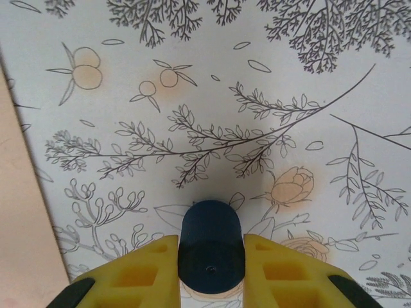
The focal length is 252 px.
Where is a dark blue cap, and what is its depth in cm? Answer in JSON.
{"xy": [211, 225], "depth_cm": 9.2}
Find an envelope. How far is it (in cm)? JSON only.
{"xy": [13, 193], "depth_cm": 10.8}
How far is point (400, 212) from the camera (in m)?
0.110
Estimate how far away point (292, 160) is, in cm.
10.3
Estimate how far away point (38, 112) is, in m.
0.097
